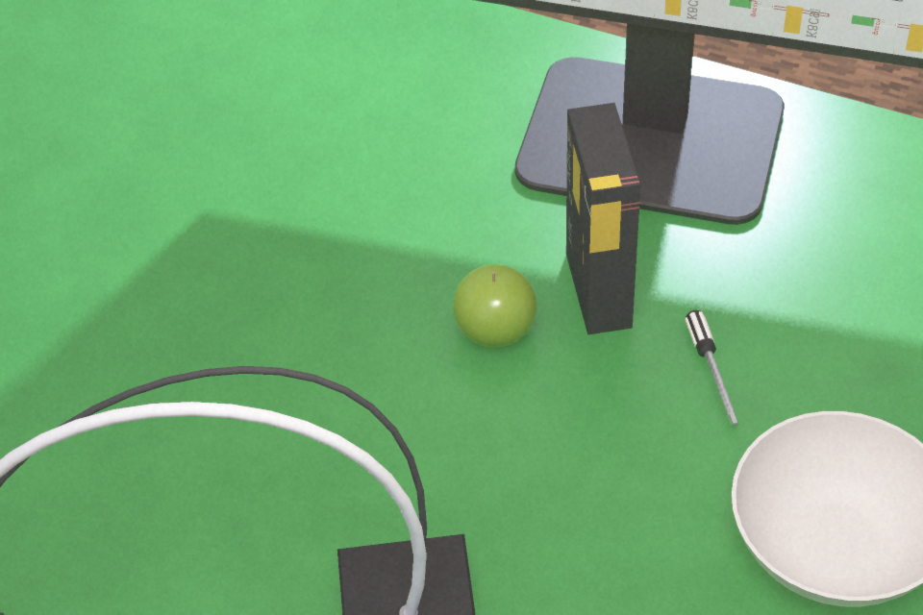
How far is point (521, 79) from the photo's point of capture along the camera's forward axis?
1.620 meters

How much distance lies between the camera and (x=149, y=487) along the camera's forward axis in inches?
52.95

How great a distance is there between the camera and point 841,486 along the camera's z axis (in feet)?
4.300

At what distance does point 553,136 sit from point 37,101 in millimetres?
485

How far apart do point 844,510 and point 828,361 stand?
144 millimetres

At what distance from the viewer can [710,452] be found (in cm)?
134.5

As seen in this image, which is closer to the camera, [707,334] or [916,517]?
[916,517]

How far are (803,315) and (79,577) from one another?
61.2cm

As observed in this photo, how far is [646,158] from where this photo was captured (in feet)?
5.035

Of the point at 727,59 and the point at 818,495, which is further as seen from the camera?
the point at 727,59

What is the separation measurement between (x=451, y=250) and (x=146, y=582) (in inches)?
15.44

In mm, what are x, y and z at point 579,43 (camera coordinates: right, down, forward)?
(112, -250, 1648)

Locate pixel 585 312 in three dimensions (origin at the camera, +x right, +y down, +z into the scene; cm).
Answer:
(10.1, 0.4, 141.8)

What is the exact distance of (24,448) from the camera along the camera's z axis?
1.055m

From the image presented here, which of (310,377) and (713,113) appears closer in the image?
(310,377)

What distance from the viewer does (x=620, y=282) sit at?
137.8 cm

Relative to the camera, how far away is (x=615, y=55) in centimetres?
163.5
